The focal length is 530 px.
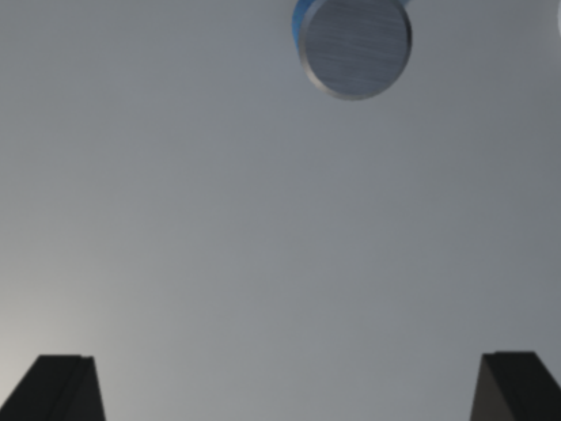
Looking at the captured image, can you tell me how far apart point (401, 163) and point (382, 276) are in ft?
0.37

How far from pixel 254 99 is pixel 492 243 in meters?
0.26

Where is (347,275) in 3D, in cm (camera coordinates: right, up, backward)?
(6.3, -6.1, -50.1)

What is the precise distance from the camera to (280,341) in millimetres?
532

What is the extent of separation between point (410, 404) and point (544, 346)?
0.495 feet

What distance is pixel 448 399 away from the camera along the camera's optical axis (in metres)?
0.57

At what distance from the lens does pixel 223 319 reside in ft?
1.71

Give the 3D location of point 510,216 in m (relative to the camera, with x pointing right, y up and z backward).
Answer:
(0.210, -0.006, -0.478)

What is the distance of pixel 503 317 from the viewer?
52.4 centimetres

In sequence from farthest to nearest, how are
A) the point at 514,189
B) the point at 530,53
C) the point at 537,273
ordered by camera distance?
1. the point at 537,273
2. the point at 514,189
3. the point at 530,53

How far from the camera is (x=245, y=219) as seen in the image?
47.6 cm

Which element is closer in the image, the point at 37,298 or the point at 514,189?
the point at 514,189

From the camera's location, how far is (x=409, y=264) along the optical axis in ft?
1.63

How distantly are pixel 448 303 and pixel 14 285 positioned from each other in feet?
1.35

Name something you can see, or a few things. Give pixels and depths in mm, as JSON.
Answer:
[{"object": "can", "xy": [351, 37], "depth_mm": 295}]

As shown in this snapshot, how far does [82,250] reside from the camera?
48.7 cm

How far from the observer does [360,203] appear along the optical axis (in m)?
0.47

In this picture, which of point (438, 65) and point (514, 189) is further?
point (514, 189)
